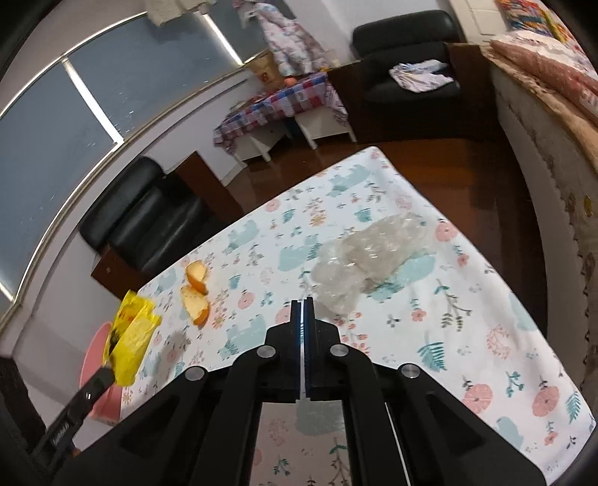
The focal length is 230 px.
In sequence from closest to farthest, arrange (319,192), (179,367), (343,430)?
(343,430), (179,367), (319,192)

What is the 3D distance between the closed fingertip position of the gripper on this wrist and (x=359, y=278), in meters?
0.08

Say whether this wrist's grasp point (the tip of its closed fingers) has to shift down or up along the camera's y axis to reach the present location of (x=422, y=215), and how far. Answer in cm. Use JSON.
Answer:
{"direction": "up", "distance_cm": 6.7}

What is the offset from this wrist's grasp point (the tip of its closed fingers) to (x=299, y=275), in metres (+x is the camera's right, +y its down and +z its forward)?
(-0.002, -0.008, 0.106)

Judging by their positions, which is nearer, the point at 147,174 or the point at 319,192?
the point at 319,192

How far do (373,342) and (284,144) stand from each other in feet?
7.34

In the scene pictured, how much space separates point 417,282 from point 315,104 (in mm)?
1466

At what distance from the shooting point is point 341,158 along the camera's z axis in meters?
1.39

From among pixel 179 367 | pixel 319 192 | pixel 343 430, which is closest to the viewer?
pixel 343 430

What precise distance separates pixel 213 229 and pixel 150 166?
0.78 m

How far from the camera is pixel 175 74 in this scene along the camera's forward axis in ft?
4.71

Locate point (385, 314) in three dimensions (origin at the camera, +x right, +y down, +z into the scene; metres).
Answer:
(0.066, 0.052, 0.163)

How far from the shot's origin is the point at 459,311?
13.2 cm

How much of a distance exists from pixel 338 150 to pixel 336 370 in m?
1.59

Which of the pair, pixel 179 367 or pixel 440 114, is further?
pixel 440 114

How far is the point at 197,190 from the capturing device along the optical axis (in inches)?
45.78

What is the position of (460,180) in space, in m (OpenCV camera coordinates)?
(0.689, -0.285, 0.784)

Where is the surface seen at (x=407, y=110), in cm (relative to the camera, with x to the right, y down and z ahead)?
(56.4, -71.6, 95.6)

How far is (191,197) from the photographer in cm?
118.9

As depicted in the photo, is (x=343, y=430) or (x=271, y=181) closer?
(x=343, y=430)

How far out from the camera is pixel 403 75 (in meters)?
0.88

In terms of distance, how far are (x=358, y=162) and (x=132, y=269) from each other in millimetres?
1134

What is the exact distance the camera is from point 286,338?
3.47 inches

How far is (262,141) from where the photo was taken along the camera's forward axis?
1907mm

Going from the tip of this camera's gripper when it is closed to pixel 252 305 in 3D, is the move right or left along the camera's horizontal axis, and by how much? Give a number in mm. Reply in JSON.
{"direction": "left", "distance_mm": 52}

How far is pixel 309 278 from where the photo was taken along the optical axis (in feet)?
0.74

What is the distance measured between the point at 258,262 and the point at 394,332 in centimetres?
18.2
